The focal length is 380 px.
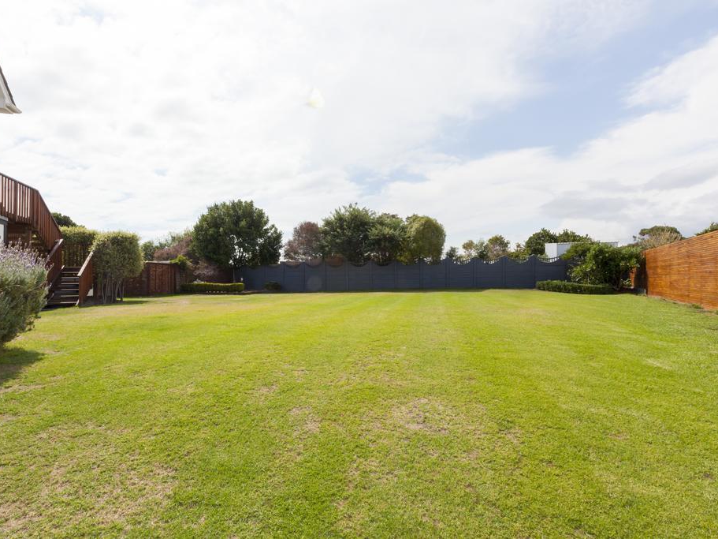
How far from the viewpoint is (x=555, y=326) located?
7643 millimetres

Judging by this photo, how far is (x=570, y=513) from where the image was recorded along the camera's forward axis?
226 centimetres

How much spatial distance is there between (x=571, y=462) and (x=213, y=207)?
2853 centimetres

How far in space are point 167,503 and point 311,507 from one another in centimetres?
89

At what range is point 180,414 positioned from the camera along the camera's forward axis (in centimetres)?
333

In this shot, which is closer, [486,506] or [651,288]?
[486,506]

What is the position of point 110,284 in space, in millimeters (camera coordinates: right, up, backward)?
(-9439, -566, -14002)

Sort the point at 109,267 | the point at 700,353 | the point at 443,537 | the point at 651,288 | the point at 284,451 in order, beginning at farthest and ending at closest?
the point at 651,288 → the point at 109,267 → the point at 700,353 → the point at 284,451 → the point at 443,537

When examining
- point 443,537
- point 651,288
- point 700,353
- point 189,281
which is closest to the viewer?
point 443,537

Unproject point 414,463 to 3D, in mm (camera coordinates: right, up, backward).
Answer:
(394, -1386, -2732)

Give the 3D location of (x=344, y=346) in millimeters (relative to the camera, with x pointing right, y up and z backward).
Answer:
(-224, -1143, -5672)

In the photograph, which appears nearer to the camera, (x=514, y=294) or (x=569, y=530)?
(x=569, y=530)

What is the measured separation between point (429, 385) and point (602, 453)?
160cm

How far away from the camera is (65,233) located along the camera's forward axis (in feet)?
50.9

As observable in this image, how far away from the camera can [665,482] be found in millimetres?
2550

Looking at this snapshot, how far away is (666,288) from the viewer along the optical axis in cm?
1516

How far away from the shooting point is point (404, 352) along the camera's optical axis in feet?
17.6

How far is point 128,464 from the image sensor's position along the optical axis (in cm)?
263

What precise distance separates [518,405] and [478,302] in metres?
9.98

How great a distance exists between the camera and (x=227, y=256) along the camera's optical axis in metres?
27.4

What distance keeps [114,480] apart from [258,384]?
1.66 meters

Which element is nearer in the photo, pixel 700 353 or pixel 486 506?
pixel 486 506

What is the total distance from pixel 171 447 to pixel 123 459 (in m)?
0.32
